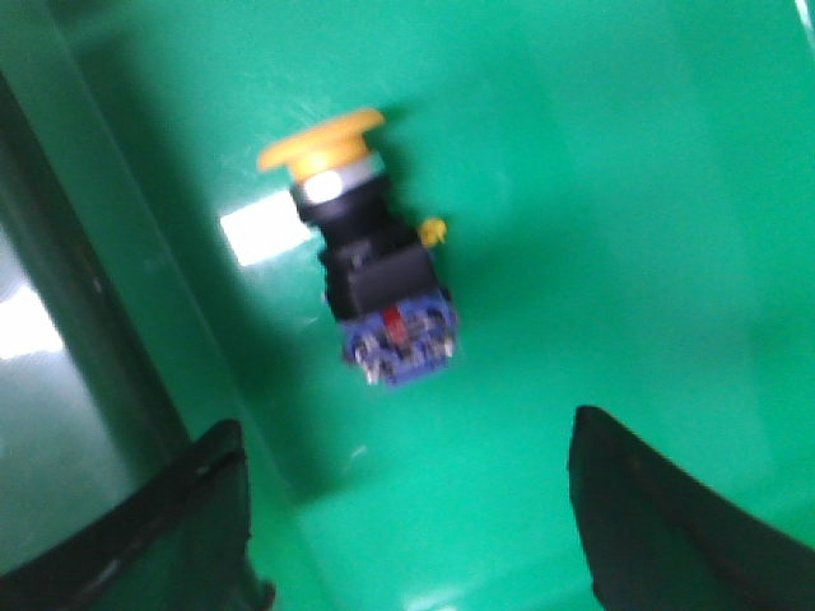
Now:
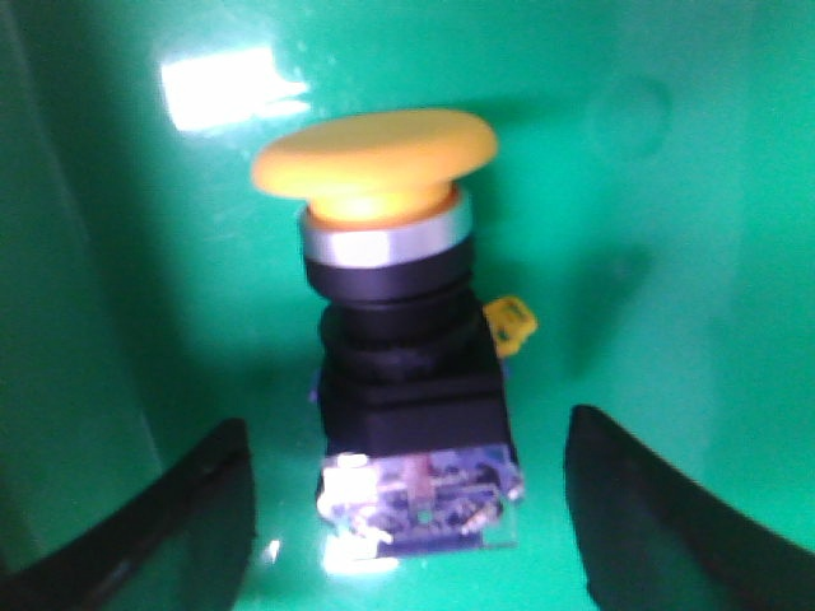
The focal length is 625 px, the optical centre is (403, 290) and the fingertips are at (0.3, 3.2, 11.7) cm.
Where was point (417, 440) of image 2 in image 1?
[383, 293]
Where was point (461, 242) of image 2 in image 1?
[380, 175]
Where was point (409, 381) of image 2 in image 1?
[370, 260]
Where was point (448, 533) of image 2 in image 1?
[424, 362]
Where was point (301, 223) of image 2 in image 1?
[292, 189]
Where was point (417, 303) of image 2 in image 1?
[363, 213]
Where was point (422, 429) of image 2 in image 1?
[383, 284]
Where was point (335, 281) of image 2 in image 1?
[315, 213]
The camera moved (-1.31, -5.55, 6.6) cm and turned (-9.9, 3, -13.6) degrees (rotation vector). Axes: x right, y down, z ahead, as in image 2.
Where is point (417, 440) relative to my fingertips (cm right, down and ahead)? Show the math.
In image 1: (383, 293)
Lens distortion: small
Without the rotation = (383, 293) rotated by (9.9, -3, 13.6) degrees = (363, 176)
Disparity in y = 176 - 440 = -264 px
Pixels from centre = 176 - 290 = -114 px
Depth = (focal length * move down - pixels from centre * move ahead) / disparity = (625 * (-5.55) - (-114) * 6.6) / (-264) = (-3468.75 - (-752.4)) / (-264) = -2716.35 / (-264) = 10.3 cm
Right of the camera = (x - centre x) * depth / focal length = (417 - 403) * 10.3 / 625 = 0.2 cm
Down from the camera = (y - centre y) * depth / focal length = (440 - 290) * 10.3 / 625 = 2.5 cm
Offset = (right, down, depth) - fingertips = (0.2, 2.5, 10.3) - (0.3, 3.2, 11.7) = (-0.1, -0.7, -1.4) cm
Between the fingers? maybe
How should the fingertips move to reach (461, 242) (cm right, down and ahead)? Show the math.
In image 1: (380, 175)
Lens distortion: small
Without the rotation = (380, 175) rotated by (9.9, -3, 13.6) degrees = (388, 53)
Disparity in y = 53 - 242 = -189 px
Pixels from centre = 53 - 290 = -237 px
Depth = (focal length * move down - pixels from centre * move ahead) / disparity = (625 * (-5.55) - (-237) * 6.6) / (-189) = (-3468.75 - (-1564.2)) / (-189) = -1904.55 / (-189) = 10.1 cm
Right of the camera = (x - centre x) * depth / focal length = (461 - 403) * 10.1 / 625 = 0.9 cm
Down from the camera = (y - centre y) * depth / focal length = (242 - 290) * 10.1 / 625 = -0.8 cm
Offset = (right, down, depth) - fingertips = (0.9, -0.8, 10.1) - (0.3, 3.2, 11.7) = (0.6, -4.0, -1.6) cm
Between the fingers? no
